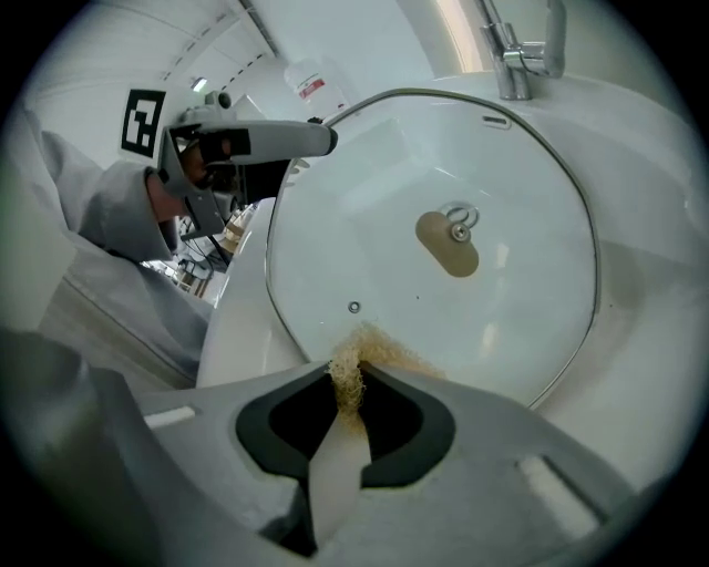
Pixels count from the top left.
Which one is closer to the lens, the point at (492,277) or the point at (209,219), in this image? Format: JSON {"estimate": "point at (209,219)"}
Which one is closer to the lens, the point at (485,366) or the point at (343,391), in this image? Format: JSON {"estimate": "point at (343,391)"}
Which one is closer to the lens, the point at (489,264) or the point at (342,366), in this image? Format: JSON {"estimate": "point at (342,366)"}
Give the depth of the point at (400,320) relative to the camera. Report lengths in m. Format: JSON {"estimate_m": 0.195}
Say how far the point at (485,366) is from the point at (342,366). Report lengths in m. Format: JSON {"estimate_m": 0.136}
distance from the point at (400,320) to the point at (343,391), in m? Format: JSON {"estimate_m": 0.123}
